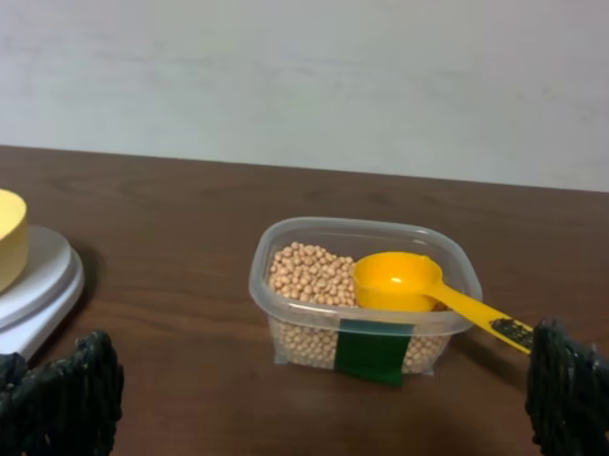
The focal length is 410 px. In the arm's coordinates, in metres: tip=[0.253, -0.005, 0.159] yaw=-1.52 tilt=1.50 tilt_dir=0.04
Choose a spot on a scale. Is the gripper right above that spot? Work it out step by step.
Scale: pixel (8, 324)
Spot straight below the gripper: below the image
Error right in the image ≈ -0.209 m
Error up in the image ≈ 0.149 m
Image right, in the arm's axes = (cos(yaw), sin(yaw)) = (cos(-1.52), sin(-1.52)) = (0.051, -0.999)
Image up, in the arm's axes = (-sin(yaw), cos(yaw)) = (0.999, 0.051)
Move = error right × image right + error up × image up = -0.209 × (0.051, -0.999) + 0.149 × (0.999, 0.051) = (0.138, 0.216) m
New position = tip + move = (0.253, -0.005) + (0.138, 0.216) = (0.391, 0.211) m
Length of the move = √(0.138² + 0.216²) = 0.256 m
Lined up (within 0.02 m)? 0.256 ≥ 0.02, so no
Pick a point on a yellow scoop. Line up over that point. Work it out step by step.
Yellow scoop: pixel (400, 285)
Spot straight below the gripper: below the image
Error right in the image ≈ 0.065 m
Error up in the image ≈ 0.173 m
Image right, in the arm's axes = (cos(yaw), sin(yaw)) = (cos(-1.52), sin(-1.52)) = (0.051, -0.999)
Image up, in the arm's axes = (-sin(yaw), cos(yaw)) = (0.999, 0.051)
Move = error right × image right + error up × image up = 0.065 × (0.051, -0.999) + 0.173 × (0.999, 0.051) = (0.176, -0.056) m
New position = tip + move = (0.253, -0.005) + (0.176, -0.056) = (0.429, -0.061) m
Length of the move = √(0.176² + (-0.056)²) = 0.185 m
Lined up before the move (within 0.02 m)? 0.185 ≥ 0.02, so no
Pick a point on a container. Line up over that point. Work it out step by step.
Container: pixel (307, 323)
Spot straight below the gripper: below the image
Error right in the image ≈ 0.000 m
Error up in the image ≈ 0.129 m
Image right, in the arm's axes = (cos(yaw), sin(yaw)) = (cos(-1.52), sin(-1.52)) = (0.051, -0.999)
Image up, in the arm's axes = (-sin(yaw), cos(yaw)) = (0.999, 0.051)
Move = error right × image right + error up × image up = 0.000 × (0.051, -0.999) + 0.129 × (0.999, 0.051) = (0.129, 0.007) m
New position = tip + move = (0.253, -0.005) + (0.129, 0.007) = (0.382, 0.002) m
Length of the move = √(0.129² + 0.007²) = 0.129 m
Lined up before the move (within 0.02 m)? 0.129 ≥ 0.02, so no
